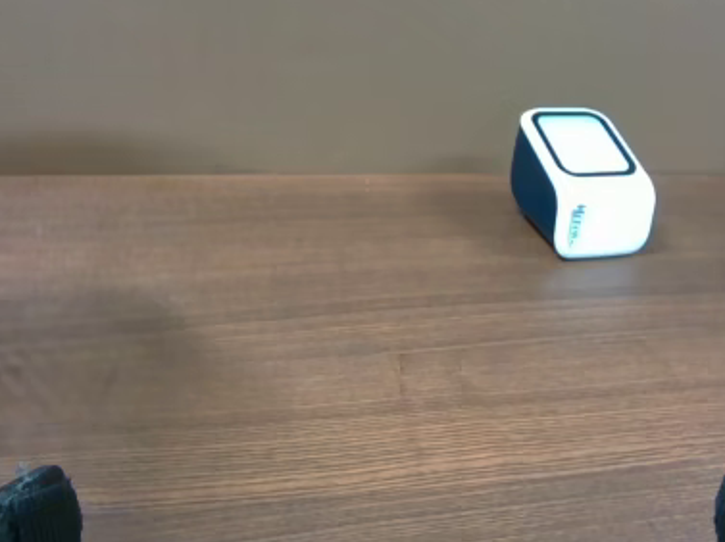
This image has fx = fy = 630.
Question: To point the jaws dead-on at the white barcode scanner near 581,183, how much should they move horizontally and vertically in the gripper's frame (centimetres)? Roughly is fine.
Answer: It's 14 centimetres right and 7 centimetres down.

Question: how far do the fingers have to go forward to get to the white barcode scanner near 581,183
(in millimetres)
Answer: Roughly 392 millimetres ahead of the tips.

